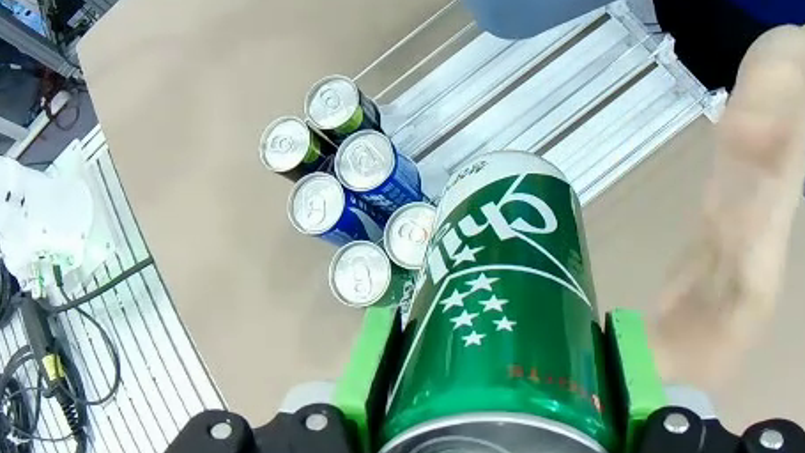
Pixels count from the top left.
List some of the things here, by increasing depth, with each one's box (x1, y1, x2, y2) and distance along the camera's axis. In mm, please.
- blue beer can: [288, 173, 382, 246]; 501 mm
- blue beer can: [334, 131, 425, 216]; 506 mm

